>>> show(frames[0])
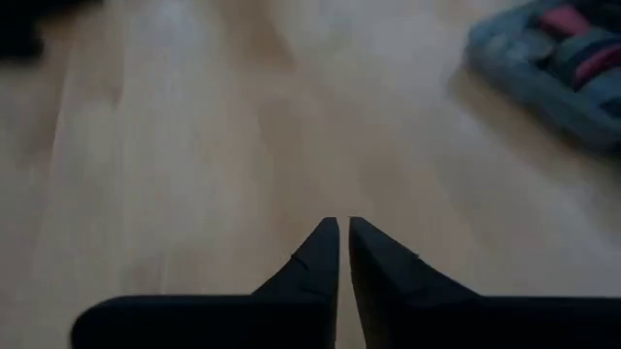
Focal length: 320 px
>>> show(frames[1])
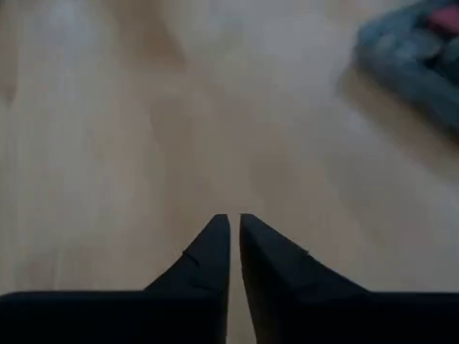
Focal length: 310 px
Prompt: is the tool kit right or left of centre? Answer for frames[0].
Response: Right

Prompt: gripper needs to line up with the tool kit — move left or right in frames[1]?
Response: Right

